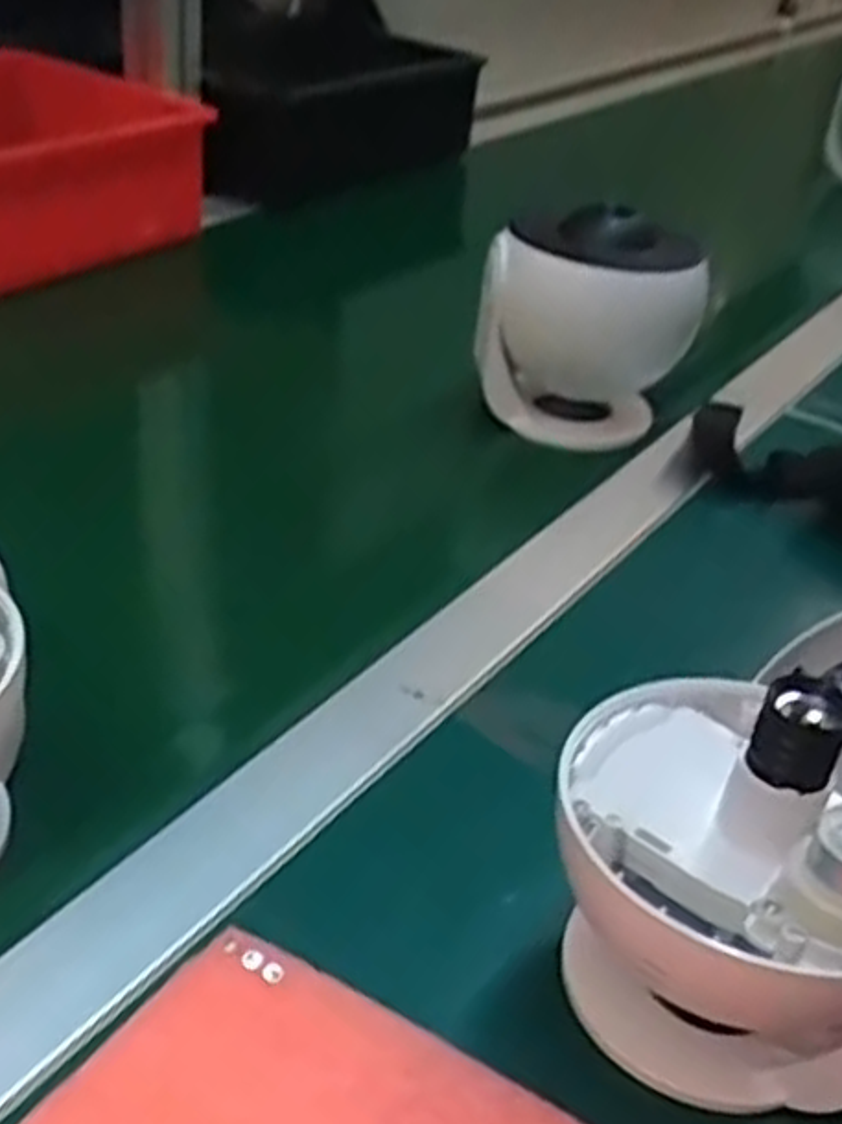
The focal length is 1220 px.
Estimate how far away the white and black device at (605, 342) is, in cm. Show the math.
Edge pixels: (590, 203), (590, 452)
True size: about 13.7 cm
Size in the image = 452 - 203 = 249 px
Distance from the camera = focal length * true size / size in the image = 1220 * 13.7 / 249 = 67.1 cm
